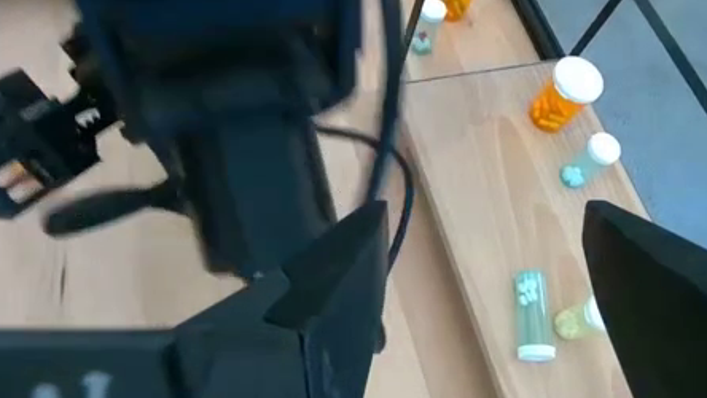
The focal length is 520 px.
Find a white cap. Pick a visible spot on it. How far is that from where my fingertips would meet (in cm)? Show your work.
Where the fingertips would meet: pixel (481, 222), depth ≈ 10.9 cm
White cap: pixel (578, 80), depth ≈ 44.9 cm
Forward = object depth − fingertip depth = 44.9 − 10.9 = 34.0 cm
Right of the fingertips ≈ 11.8 cm
Down from the fingertips ≈ -6.6 cm
Distance = √(forward² + right² + down²) = √(34.0² + 11.8² + (-6.6)²) = 36.6 cm
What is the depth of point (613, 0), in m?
0.50
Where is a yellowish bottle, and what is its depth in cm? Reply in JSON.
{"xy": [578, 323], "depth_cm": 40.5}
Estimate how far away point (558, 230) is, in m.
0.45
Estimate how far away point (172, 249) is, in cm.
40.5
